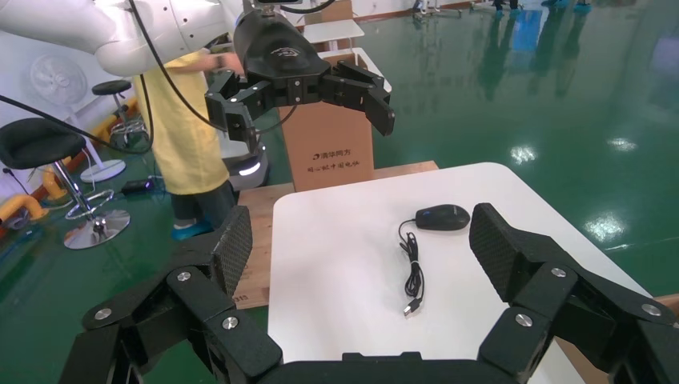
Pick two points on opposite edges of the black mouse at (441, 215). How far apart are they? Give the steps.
Actual size ≈ 5.4 cm
Opposite edges: (441, 205), (441, 230)
Size in pixels = 230 - 205 = 25 px
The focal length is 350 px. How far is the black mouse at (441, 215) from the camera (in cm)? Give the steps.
Depth = focal length · actual size / size in pixels = 350 · 5.4 / 25 = 75.6 cm
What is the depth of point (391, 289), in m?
0.603
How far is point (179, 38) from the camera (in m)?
0.659
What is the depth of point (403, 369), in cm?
6.9
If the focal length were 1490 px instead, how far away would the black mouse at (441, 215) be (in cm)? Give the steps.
Depth = focal length · actual size / size in pixels = 1490 · 5.4 / 25 = 321.8 cm
